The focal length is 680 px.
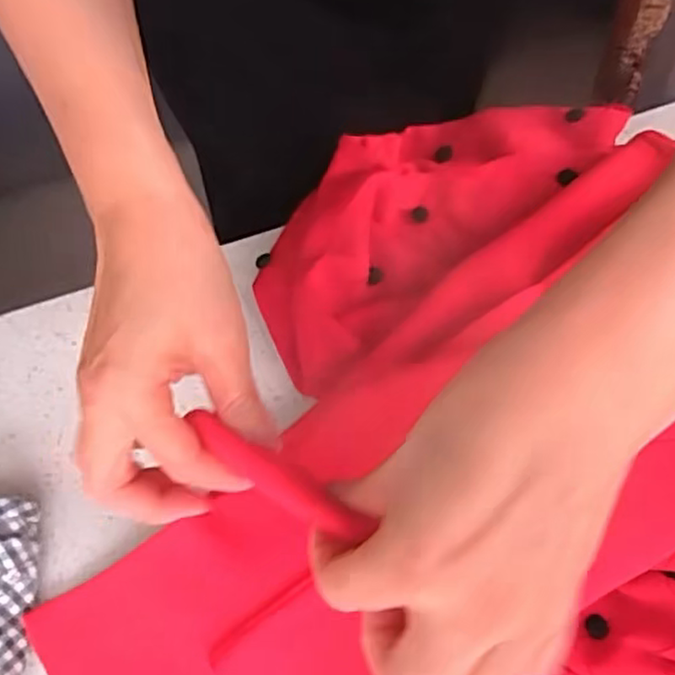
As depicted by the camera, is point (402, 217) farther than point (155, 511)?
Yes

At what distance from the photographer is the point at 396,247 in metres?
0.472

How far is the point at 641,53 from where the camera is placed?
0.527 metres

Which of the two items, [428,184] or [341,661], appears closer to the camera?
[341,661]

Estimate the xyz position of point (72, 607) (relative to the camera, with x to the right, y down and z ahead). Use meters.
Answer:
(-0.149, 0.155, 0.374)

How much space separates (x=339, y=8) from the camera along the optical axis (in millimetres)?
536

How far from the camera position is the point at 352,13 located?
1.766 ft

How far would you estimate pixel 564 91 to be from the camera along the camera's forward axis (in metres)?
1.005

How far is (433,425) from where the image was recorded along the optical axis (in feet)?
0.671

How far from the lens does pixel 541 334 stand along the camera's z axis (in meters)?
0.193

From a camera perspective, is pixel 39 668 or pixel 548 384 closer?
pixel 548 384

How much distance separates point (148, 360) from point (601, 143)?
0.386 metres

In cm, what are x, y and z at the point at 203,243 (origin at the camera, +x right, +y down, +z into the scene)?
(-5.3, -3.6, 28.5)

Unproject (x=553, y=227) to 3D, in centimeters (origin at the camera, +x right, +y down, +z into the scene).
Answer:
(13.6, -6.5, 42.4)

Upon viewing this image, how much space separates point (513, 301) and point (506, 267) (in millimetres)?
27

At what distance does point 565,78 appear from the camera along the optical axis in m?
0.999

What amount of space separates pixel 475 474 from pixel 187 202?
0.562 ft

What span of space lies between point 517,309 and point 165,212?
8.19 inches

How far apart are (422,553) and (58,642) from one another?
0.282 m

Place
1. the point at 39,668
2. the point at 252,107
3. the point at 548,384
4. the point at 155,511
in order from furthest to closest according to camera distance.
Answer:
the point at 252,107 > the point at 39,668 > the point at 155,511 > the point at 548,384

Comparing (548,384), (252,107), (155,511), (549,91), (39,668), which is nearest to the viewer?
(548,384)

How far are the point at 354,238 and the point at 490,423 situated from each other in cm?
28.5

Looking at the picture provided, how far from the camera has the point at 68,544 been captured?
40.6 cm
